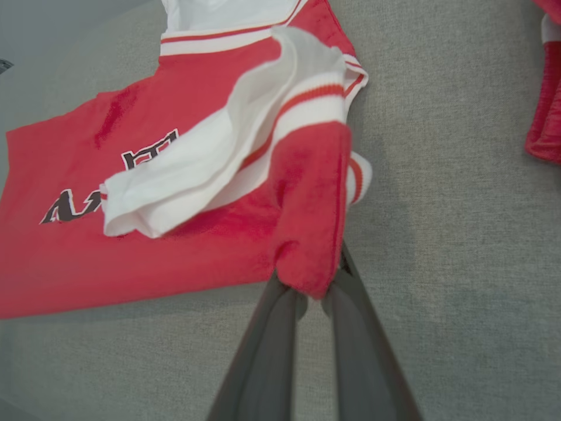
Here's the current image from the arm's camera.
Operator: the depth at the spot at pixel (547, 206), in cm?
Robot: I'd say 14.0 centimetres.
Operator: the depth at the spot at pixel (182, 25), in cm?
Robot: I'd say 25.5 centimetres.
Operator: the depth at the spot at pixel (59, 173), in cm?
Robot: I'd say 29.5 centimetres.
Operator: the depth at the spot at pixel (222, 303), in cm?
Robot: I'd say 20.0 centimetres.
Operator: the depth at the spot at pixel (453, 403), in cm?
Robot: I'd say 14.1 centimetres.
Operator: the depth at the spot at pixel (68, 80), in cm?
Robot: I'd say 35.0 centimetres.
